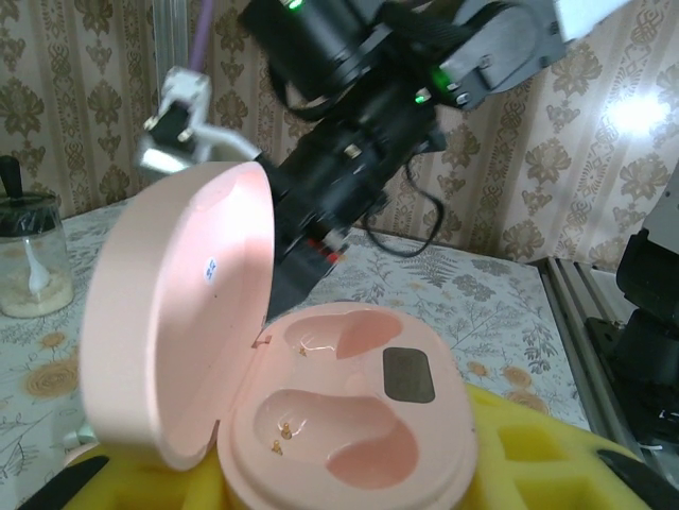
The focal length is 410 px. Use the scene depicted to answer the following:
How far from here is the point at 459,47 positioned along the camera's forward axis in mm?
209

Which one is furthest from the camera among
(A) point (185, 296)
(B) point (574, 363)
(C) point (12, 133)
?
(C) point (12, 133)

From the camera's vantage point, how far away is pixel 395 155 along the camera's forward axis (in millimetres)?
243

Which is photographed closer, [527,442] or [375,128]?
[527,442]

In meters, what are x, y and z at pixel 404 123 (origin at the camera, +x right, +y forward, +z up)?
(0.036, 0.241, 0.077)

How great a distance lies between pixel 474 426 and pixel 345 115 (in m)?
0.204

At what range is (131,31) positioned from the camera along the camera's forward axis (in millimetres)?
680

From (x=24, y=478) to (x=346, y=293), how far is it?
342 mm

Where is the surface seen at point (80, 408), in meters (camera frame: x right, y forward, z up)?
(-0.199, 0.309, -0.115)

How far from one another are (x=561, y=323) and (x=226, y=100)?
0.673m

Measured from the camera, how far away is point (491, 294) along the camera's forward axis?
0.558m

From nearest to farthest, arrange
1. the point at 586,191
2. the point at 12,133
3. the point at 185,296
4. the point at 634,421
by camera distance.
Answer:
the point at 185,296
the point at 634,421
the point at 12,133
the point at 586,191

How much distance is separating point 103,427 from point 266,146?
2.561 feet

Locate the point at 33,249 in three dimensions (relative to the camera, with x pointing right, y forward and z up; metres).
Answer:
(-0.287, 0.379, 0.006)

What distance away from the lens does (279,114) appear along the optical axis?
75.5 cm

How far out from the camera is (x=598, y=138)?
624 mm

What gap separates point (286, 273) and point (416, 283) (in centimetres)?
39.3

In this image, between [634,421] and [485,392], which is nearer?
[485,392]

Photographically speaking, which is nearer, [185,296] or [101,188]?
[185,296]

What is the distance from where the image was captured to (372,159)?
0.236 metres

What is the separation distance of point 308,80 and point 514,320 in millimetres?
399

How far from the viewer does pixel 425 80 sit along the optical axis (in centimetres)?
23.3

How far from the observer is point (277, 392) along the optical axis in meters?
0.068
